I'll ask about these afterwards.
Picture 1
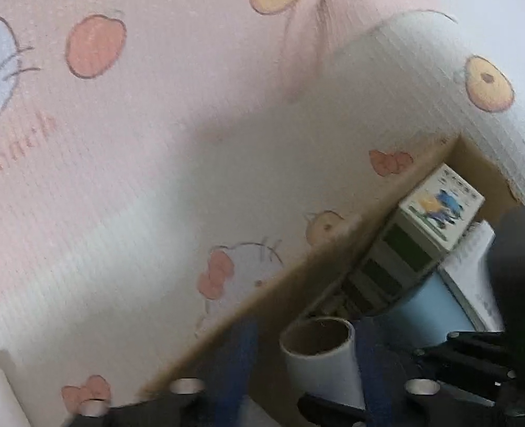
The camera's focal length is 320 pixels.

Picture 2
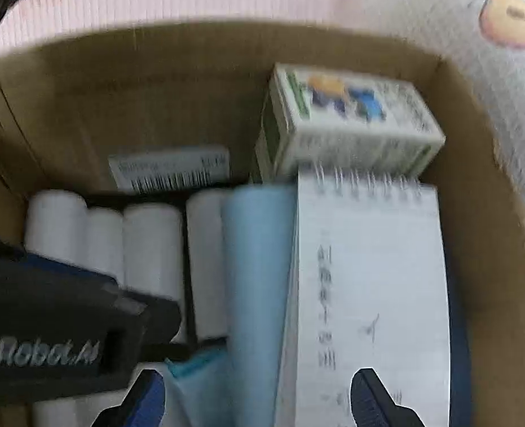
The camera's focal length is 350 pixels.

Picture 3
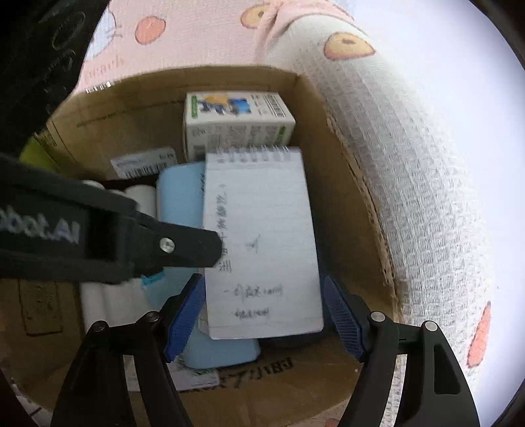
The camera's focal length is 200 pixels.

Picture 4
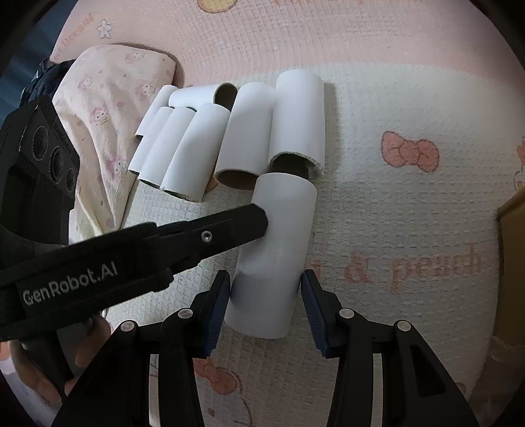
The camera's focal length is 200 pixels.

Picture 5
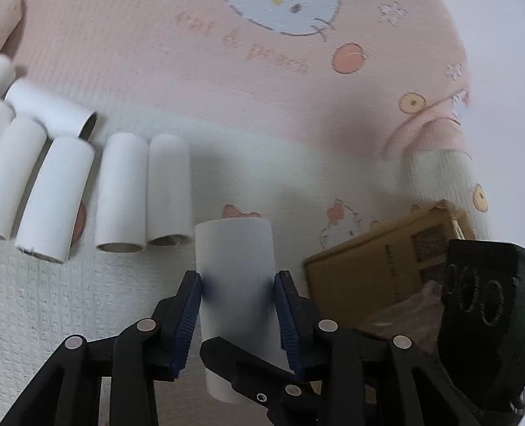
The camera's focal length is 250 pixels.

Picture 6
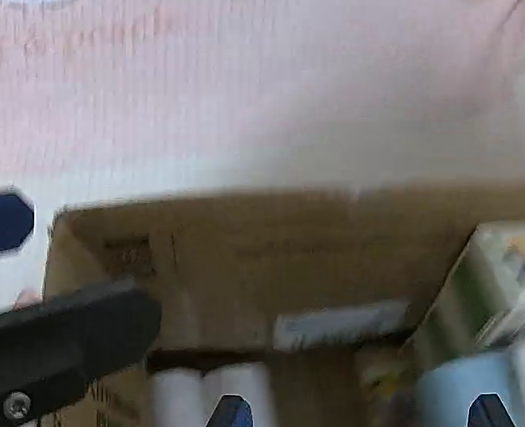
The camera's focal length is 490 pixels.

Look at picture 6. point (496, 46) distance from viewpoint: 38.8 cm
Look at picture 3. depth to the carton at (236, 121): 16.6 cm
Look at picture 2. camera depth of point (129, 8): 33.9 cm
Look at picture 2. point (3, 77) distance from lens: 15.3 cm
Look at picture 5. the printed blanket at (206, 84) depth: 29.9 cm
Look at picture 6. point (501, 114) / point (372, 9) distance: 14.8 cm
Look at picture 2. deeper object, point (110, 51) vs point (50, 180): Point (50, 180)
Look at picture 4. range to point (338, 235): 13.6 cm
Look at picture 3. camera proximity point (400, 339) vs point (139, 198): Point (400, 339)
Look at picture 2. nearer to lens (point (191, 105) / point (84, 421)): Point (84, 421)
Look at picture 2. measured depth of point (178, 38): 16.9 cm
